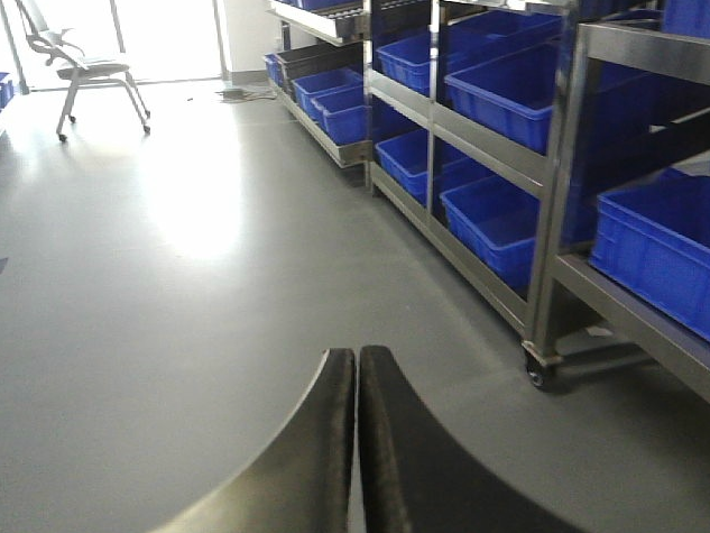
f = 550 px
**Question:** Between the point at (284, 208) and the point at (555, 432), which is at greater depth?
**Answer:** point at (284, 208)

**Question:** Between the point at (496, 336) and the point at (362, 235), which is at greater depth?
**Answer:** point at (362, 235)

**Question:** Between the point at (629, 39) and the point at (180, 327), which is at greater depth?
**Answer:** point at (180, 327)

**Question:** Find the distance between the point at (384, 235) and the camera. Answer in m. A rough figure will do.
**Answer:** 2.3

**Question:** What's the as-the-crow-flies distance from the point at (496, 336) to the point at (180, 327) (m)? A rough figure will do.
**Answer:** 1.0

